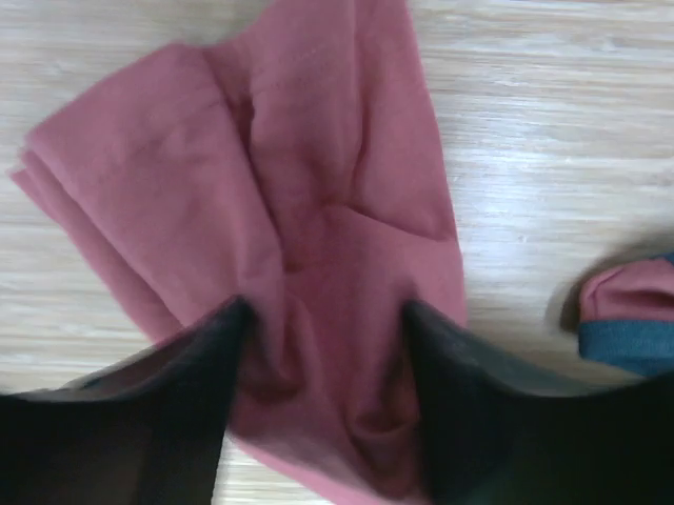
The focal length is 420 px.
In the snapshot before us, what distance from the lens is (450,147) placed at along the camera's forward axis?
0.167m

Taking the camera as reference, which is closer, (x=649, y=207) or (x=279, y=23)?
(x=279, y=23)

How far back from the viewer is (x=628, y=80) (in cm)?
15.7

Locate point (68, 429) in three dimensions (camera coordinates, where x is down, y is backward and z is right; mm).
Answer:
(20, -47, -31)

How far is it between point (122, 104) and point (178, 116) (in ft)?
0.062

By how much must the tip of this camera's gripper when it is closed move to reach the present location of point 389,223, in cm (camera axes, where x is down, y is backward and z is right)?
(-3.0, -0.4, 2.2)

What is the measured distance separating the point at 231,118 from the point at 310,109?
0.029 m

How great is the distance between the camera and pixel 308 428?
0.426 feet

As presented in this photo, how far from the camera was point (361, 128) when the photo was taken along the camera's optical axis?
0.153 metres

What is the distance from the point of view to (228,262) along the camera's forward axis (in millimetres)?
147

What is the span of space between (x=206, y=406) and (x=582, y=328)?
0.552ft

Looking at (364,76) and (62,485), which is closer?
(62,485)

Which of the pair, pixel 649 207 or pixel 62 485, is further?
pixel 649 207

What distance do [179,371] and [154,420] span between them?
16 mm

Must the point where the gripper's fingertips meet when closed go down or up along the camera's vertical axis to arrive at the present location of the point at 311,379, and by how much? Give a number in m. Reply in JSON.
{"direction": "down", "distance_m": 0.023}

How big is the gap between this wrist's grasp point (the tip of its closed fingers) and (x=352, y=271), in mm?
15

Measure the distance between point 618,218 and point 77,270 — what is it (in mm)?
243

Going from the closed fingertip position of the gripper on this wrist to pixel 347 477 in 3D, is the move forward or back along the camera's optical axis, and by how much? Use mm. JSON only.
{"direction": "back", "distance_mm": 22}

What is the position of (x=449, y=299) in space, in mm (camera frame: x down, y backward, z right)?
(17, -159, 43)

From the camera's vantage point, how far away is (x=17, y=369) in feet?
0.688

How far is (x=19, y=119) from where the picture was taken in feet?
0.534

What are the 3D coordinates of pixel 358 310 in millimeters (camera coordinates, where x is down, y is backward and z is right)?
(20, -145, 7)

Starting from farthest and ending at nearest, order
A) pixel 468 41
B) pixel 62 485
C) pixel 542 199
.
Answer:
pixel 542 199 → pixel 468 41 → pixel 62 485

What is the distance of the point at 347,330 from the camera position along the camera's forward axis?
14.5cm

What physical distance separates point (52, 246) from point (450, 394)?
18.3 centimetres

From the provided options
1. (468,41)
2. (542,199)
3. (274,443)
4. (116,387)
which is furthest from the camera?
(542,199)

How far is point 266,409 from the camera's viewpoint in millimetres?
132
